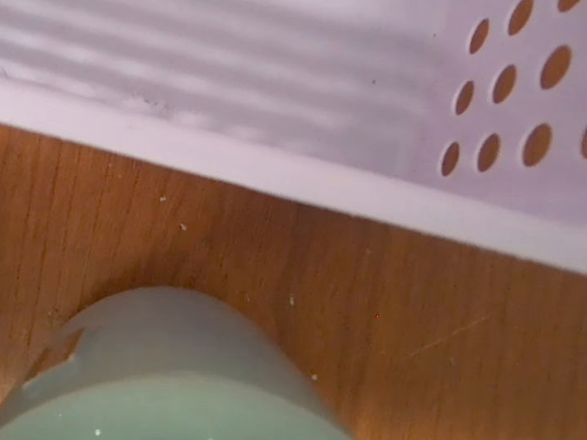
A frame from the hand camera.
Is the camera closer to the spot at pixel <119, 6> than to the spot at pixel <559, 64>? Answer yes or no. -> no
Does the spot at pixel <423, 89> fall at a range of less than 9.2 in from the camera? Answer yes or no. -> yes
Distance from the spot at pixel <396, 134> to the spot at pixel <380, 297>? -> about 1.7 in
